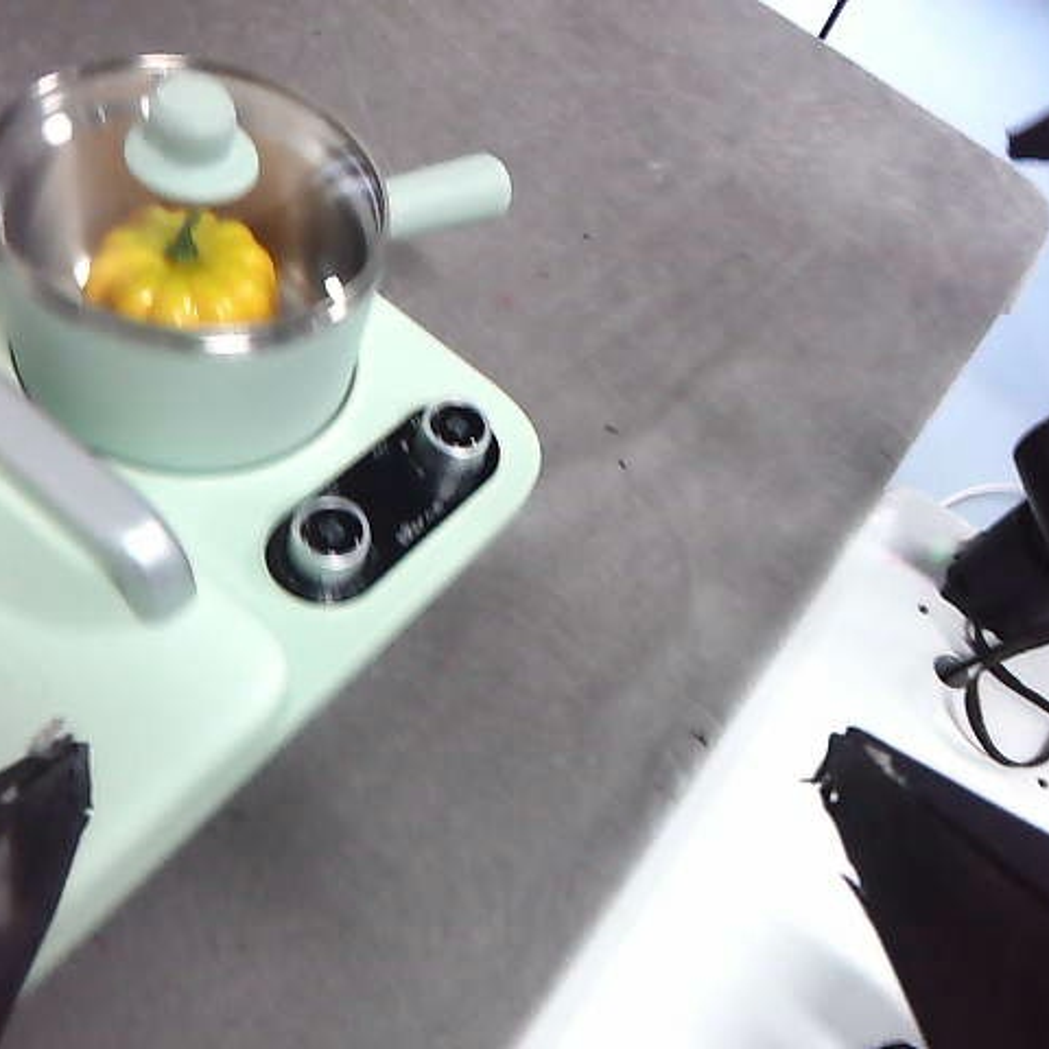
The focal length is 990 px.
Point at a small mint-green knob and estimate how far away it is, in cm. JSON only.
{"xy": [193, 154], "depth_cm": 36.3}
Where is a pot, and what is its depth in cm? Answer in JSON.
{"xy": [164, 398], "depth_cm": 38.0}
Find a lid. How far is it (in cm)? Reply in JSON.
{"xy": [105, 140], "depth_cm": 41.2}
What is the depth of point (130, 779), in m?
0.33
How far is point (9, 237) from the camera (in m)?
0.37
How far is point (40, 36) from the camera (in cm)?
63.4
